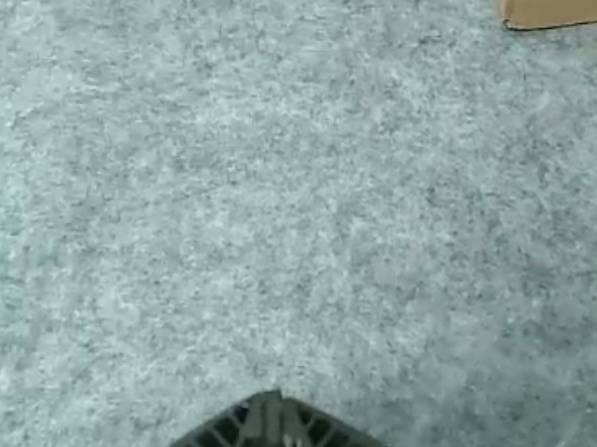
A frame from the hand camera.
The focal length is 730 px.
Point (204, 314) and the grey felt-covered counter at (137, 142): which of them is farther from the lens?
Comparing point (204, 314) with the grey felt-covered counter at (137, 142), the object at greater depth is the grey felt-covered counter at (137, 142).
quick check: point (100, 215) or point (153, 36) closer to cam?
In the depth comparison of point (100, 215) and point (153, 36), the closer one is point (100, 215).
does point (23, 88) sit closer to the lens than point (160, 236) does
No
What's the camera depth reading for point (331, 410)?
From the look of it, point (331, 410) is 18 centimetres from the camera.
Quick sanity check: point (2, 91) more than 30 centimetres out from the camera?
No
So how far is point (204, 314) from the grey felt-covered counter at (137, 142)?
The distance from point (204, 314) to the grey felt-covered counter at (137, 142) is 6 centimetres.
